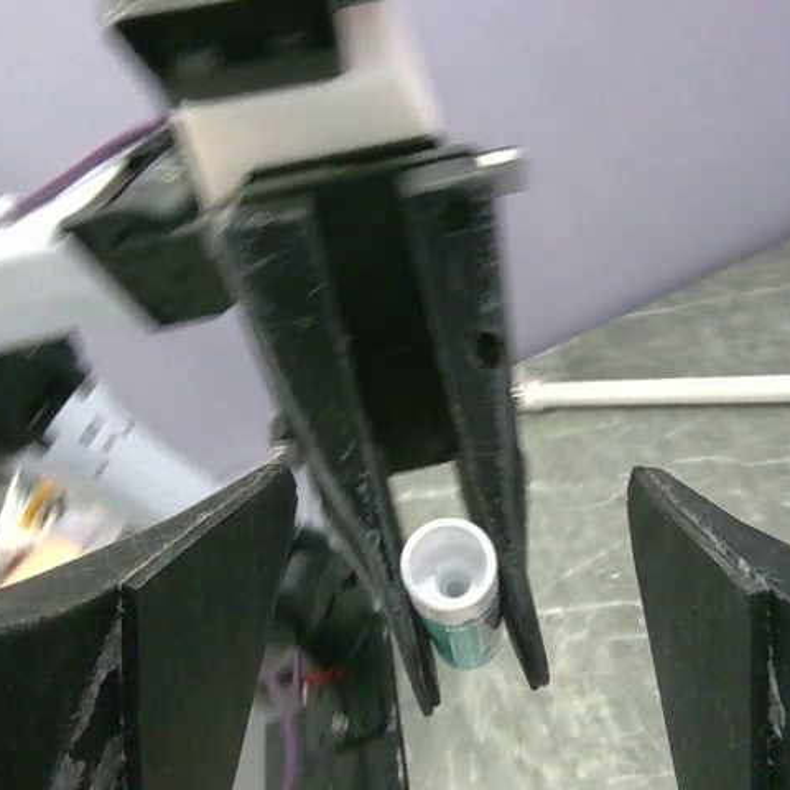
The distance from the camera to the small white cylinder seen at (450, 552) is 6.0 in.
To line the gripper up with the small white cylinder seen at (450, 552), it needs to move 0.1 in left.
